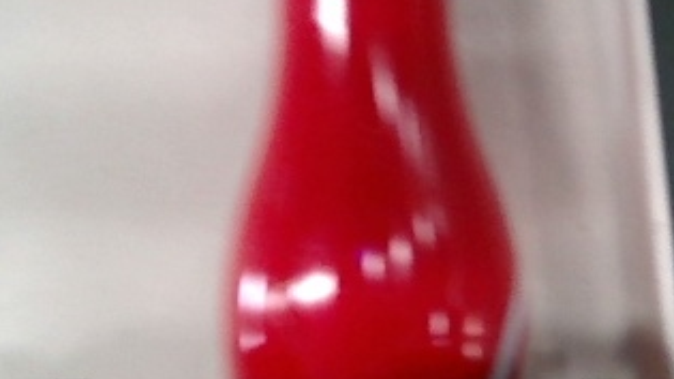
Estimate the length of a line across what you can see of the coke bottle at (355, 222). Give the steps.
Actual size ≈ 4.8 cm
Endpoints: (240, 222), (506, 222)
Size in the image = 506 - 240 = 266 px
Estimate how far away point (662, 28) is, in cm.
15.6
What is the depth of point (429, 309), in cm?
13.7
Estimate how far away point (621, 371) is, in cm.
16.5
